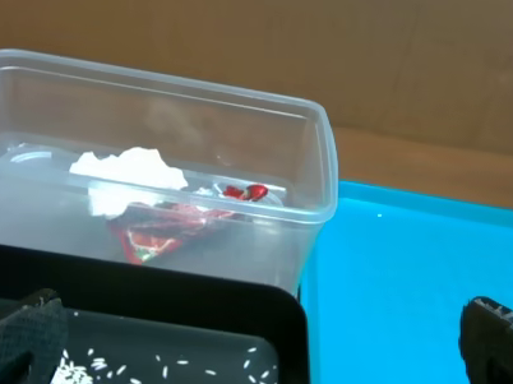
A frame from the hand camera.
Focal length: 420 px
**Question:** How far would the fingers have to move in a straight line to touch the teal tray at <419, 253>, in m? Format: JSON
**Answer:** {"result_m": 0.331}

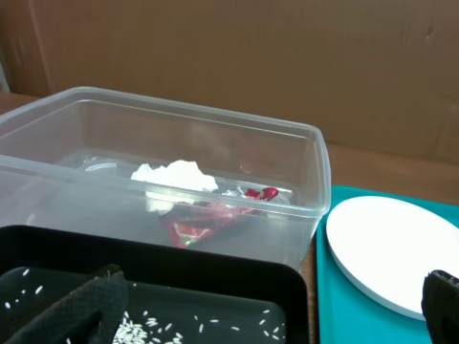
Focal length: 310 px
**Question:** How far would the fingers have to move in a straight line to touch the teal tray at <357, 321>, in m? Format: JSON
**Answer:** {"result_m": 0.222}

